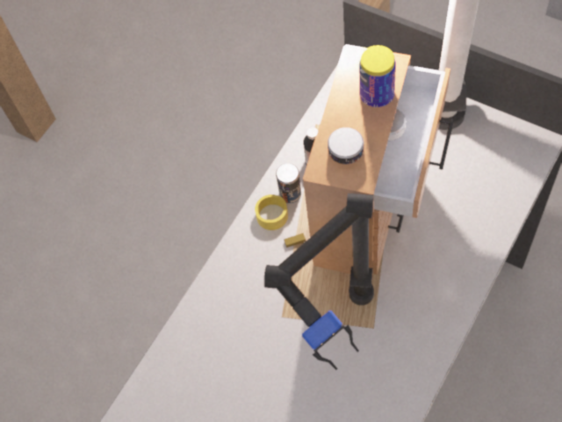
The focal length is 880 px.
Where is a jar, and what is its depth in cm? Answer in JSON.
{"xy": [377, 76], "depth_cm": 203.8}
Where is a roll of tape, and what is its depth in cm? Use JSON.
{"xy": [269, 201], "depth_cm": 256.1}
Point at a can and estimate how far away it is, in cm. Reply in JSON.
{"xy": [345, 146], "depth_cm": 205.6}
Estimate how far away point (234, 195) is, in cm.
366.3
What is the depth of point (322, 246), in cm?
194.5
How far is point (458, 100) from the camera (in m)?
2.556
